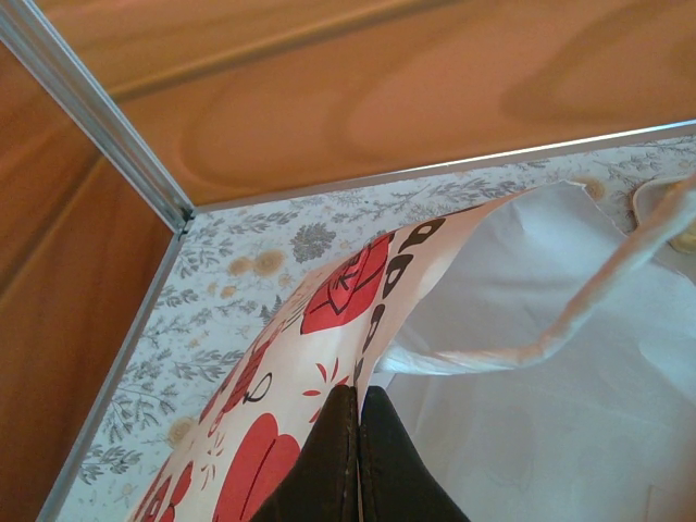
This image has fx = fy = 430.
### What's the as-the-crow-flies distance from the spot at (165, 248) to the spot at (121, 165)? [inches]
5.5 in

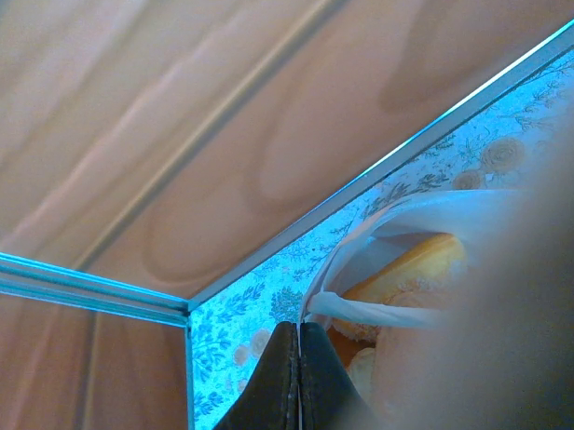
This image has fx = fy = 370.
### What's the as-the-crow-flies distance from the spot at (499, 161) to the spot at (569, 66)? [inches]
4.2 in

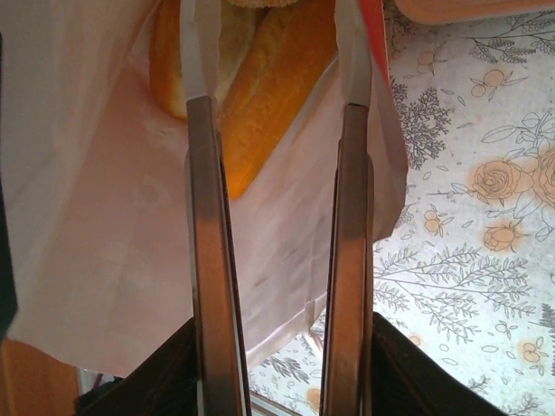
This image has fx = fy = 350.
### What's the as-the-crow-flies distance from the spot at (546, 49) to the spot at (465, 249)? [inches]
5.3 in

